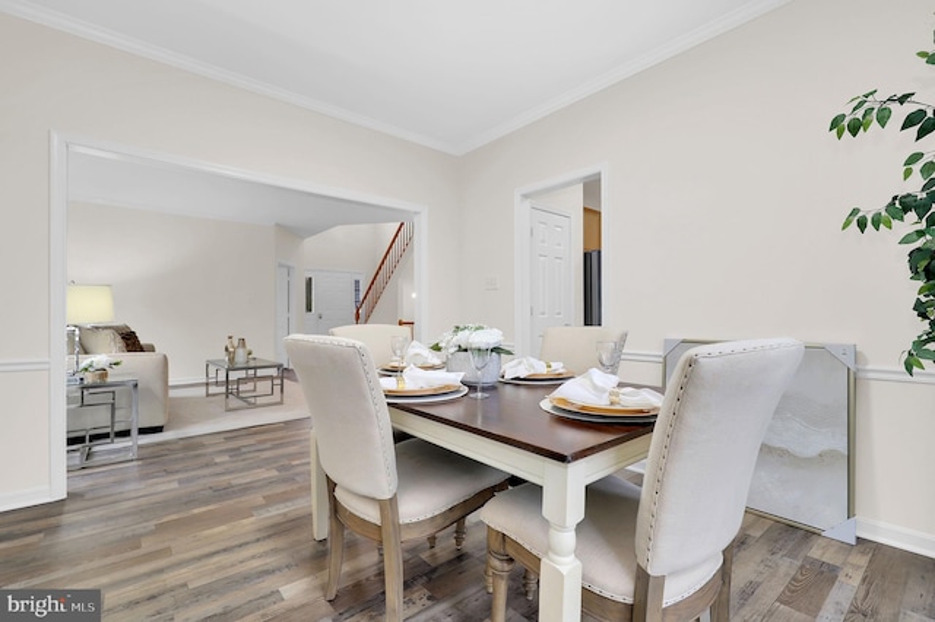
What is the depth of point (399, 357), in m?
1.737
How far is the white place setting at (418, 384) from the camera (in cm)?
151.8
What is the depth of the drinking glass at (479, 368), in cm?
150.8
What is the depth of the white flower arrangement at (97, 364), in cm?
300.6
